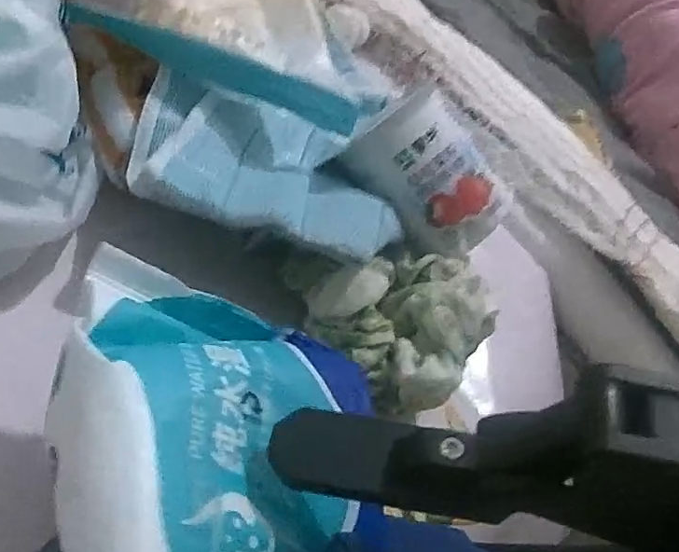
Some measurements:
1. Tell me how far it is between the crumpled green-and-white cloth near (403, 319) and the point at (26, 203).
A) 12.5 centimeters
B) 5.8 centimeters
A)
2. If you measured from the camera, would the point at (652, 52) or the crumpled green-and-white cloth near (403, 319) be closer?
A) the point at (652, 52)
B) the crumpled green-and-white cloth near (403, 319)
B)
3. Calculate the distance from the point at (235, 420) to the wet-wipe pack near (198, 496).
1.8 centimeters
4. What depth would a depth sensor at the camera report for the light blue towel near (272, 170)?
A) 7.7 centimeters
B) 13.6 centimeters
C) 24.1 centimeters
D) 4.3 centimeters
C)
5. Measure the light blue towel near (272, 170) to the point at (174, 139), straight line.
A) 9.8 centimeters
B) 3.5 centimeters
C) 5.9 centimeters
B)
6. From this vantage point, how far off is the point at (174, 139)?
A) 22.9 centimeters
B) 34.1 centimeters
A)
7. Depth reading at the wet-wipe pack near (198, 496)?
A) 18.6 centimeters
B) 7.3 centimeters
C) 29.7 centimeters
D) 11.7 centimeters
D)
